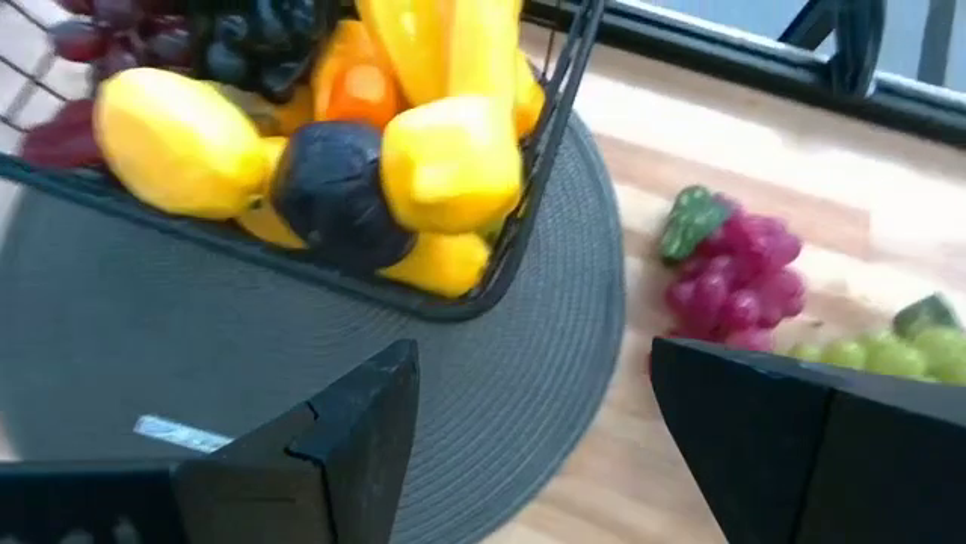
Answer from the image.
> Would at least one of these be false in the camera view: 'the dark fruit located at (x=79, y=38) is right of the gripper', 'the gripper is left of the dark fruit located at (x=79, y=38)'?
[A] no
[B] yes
B
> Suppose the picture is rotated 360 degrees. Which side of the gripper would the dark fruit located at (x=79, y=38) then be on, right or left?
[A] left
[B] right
A
